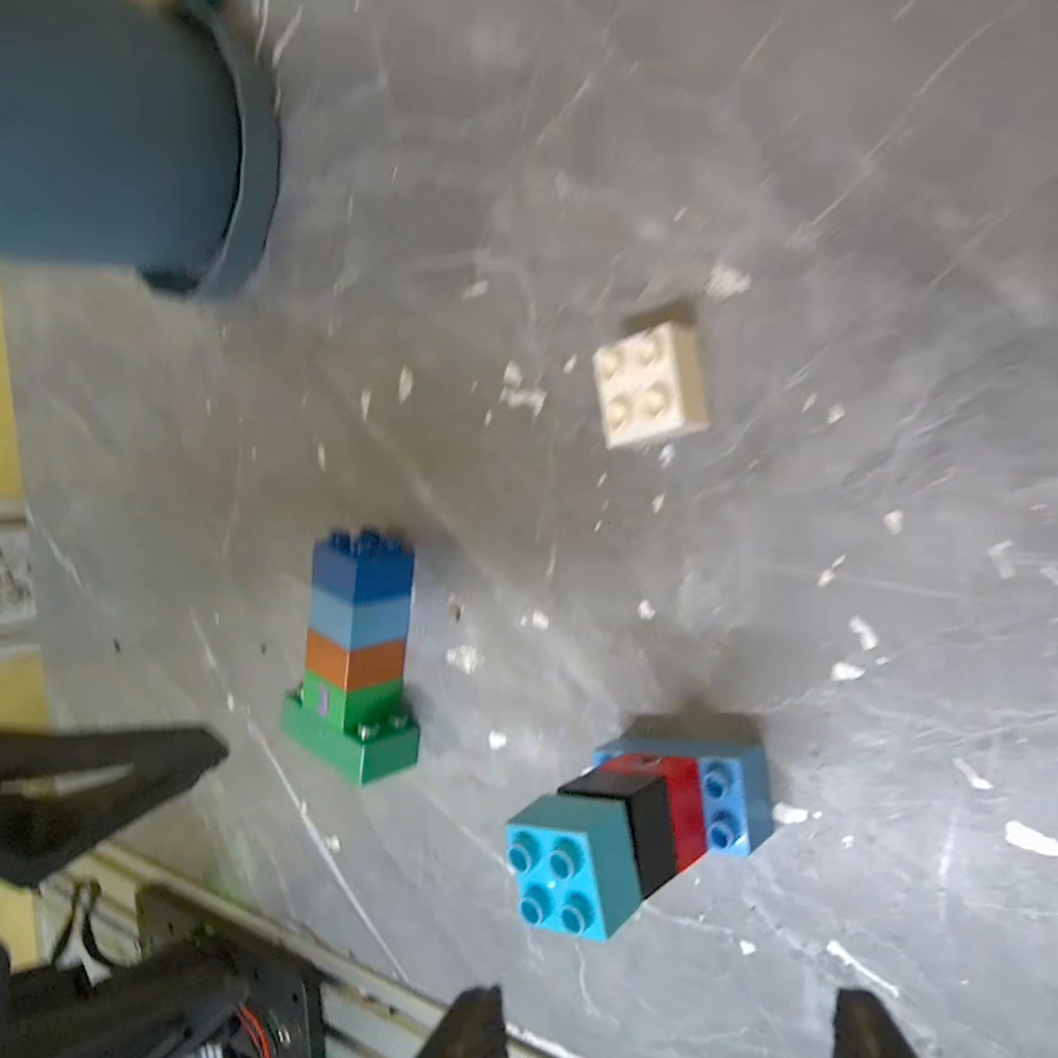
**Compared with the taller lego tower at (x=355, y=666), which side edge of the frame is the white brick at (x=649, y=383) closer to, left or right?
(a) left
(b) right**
b

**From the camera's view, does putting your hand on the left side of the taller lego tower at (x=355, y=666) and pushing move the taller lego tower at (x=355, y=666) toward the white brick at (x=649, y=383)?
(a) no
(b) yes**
b

